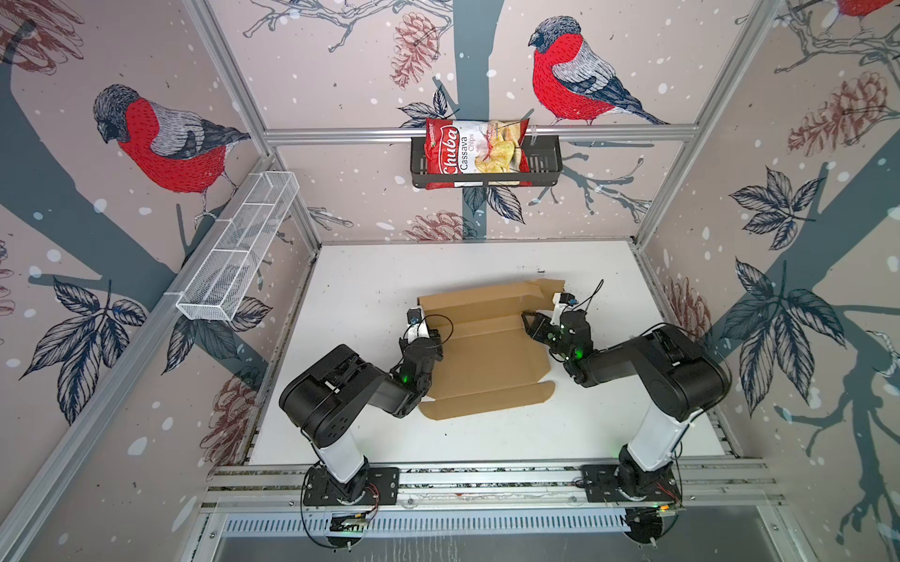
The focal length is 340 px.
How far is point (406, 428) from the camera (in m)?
0.84
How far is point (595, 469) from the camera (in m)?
0.76
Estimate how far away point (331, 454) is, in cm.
54.5
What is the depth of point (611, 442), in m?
0.80
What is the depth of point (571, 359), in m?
0.77
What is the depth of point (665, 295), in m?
1.14
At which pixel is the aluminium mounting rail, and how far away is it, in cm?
(483, 484), 76.1 cm
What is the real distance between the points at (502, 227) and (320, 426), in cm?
92.4
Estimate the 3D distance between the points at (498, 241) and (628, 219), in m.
0.47
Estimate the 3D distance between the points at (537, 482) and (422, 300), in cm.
49.1
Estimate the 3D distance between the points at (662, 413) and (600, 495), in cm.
34.3
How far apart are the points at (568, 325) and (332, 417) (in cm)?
51.9
